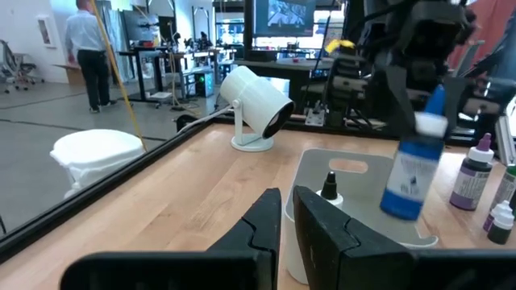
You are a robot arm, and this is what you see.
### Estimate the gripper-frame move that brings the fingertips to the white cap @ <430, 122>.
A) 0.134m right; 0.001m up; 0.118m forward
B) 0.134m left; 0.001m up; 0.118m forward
A) 0.134m right; 0.001m up; 0.118m forward

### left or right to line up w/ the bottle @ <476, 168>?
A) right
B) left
A) right

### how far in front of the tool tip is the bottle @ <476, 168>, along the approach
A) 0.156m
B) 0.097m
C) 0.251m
C) 0.251m

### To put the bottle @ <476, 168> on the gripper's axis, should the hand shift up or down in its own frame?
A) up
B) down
B) down

